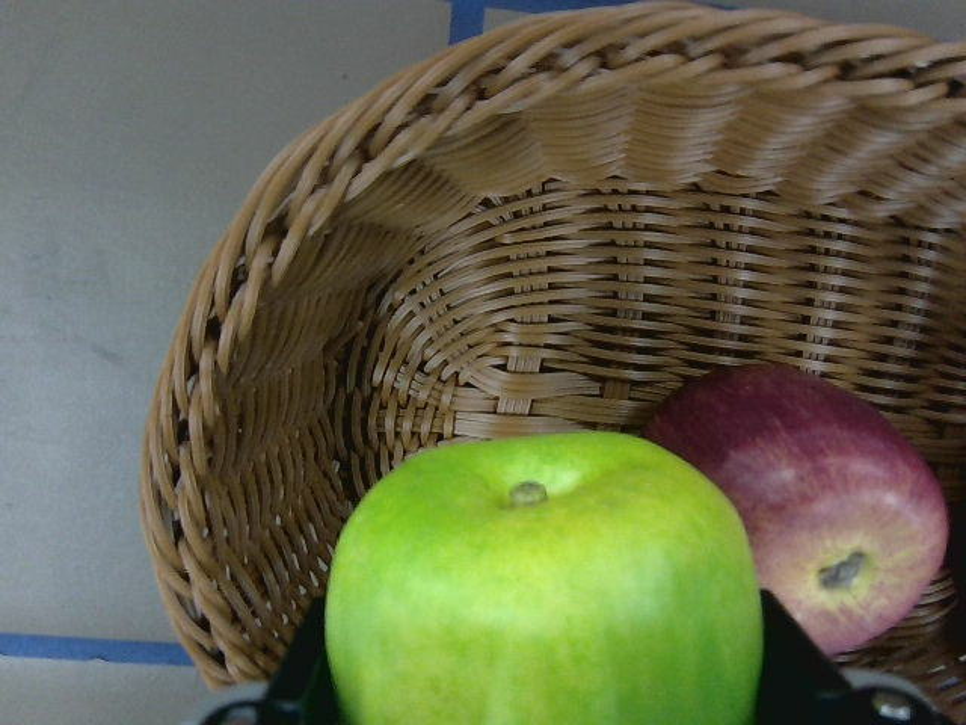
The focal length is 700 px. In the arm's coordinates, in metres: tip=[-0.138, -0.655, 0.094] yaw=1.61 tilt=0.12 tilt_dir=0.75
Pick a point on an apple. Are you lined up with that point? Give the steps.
Apple: pixel (554, 577)
Going straight down, the gripper lands at: (502, 486)
Offset right in the picture ≈ -0.002 m
Offset up in the picture ≈ 0.029 m, after correcting for the viewing angle (in raw pixels, the point is below the landing spot)
Picture right, in the arm's axes = (cos(yaw), sin(yaw)) = (cos(1.61), sin(1.61)) = (-0.039, 0.999)
Picture up, in the arm's axes = (-sin(yaw), cos(yaw)) = (-0.999, -0.039)
Move = offset right × picture right + offset up × picture up = -0.002 × (-0.039, 0.999) + 0.029 × (-0.999, -0.039) = (-0.029, -0.003) m
Target = tip + move = (-0.138, -0.655) + (-0.029, -0.003) = (-0.167, -0.658) m
Length of the move = √((-0.029)² + (-0.003)²) = 0.029 m
Lined up (within 0.02 m)? 0.029 ≥ 0.02, so no
